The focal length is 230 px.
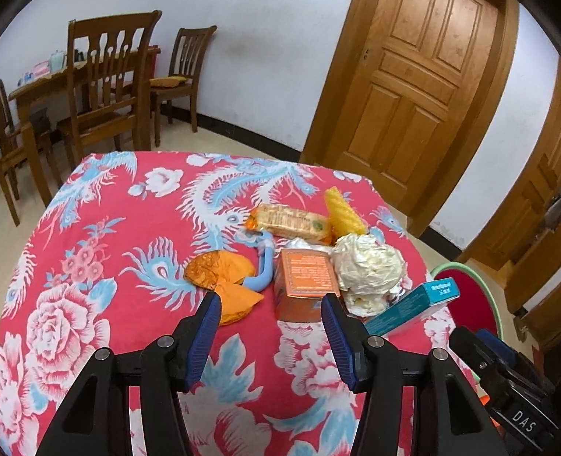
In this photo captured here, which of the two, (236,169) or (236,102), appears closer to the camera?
(236,169)

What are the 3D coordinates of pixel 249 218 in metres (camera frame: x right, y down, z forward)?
(-0.036, -0.011, 0.259)

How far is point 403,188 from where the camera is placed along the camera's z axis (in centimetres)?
144.7

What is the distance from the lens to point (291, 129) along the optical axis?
56.99 inches

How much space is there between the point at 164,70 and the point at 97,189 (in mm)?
1989

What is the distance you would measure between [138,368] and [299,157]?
157.8cm

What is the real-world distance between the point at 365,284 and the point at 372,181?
5.077 feet

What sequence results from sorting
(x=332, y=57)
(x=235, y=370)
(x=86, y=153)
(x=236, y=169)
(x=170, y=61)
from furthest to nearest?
(x=170, y=61)
(x=86, y=153)
(x=332, y=57)
(x=236, y=169)
(x=235, y=370)

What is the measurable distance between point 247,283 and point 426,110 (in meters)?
1.55

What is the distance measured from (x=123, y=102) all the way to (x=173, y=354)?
1118 mm

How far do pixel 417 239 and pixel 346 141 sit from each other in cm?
84.9

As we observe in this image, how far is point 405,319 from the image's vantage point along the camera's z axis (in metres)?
0.15

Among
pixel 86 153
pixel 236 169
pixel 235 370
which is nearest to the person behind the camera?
pixel 235 370

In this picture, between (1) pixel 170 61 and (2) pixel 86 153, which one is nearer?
(2) pixel 86 153

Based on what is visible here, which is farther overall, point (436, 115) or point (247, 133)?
point (247, 133)

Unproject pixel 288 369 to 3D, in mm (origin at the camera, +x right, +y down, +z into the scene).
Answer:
(8, 115, 160)

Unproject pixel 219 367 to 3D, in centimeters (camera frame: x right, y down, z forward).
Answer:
(-4.7, 10.8, 14.8)

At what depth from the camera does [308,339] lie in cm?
18.4

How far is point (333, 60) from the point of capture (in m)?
1.04

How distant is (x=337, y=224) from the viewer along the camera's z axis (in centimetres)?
22.7

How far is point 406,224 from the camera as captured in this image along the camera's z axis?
4.725 feet

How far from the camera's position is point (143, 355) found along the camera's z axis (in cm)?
6.0

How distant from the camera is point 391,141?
4.385 ft
